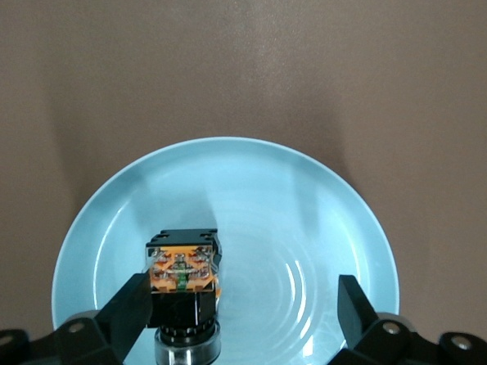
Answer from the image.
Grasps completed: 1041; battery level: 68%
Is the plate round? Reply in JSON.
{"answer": "yes"}
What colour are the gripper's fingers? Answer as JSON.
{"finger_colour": "black"}
What's the distance between the gripper's fingertips and the switch at (x=184, y=283)? No need to be exact.
3 centimeters
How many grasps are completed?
1041 grasps have been completed.
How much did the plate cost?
Can't tell from the photo.
